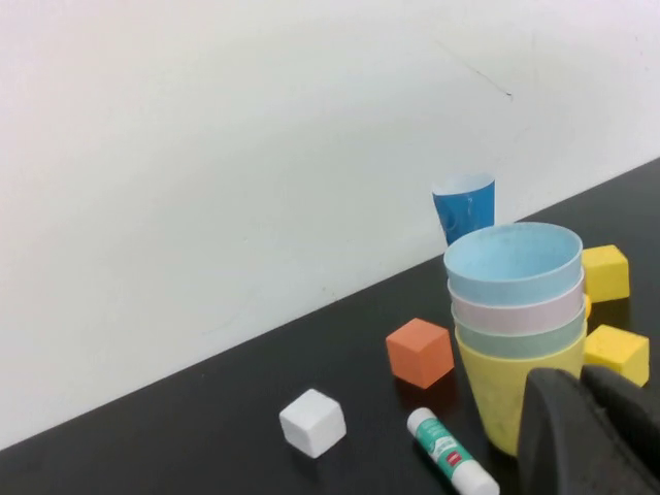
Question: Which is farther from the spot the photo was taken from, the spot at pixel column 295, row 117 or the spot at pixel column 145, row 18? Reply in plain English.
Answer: Probably the spot at pixel column 295, row 117.

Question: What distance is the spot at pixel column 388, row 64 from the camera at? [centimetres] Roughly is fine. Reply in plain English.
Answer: The camera is 64 centimetres from the spot at pixel column 388, row 64.

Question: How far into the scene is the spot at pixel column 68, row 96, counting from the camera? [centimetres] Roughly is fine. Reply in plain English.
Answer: The depth is 50 centimetres.

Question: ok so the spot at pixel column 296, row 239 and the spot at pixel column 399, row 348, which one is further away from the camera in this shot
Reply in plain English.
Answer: The spot at pixel column 296, row 239 is the more distant one.

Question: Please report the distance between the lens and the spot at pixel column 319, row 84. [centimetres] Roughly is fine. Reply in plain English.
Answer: I'd estimate 61 centimetres.

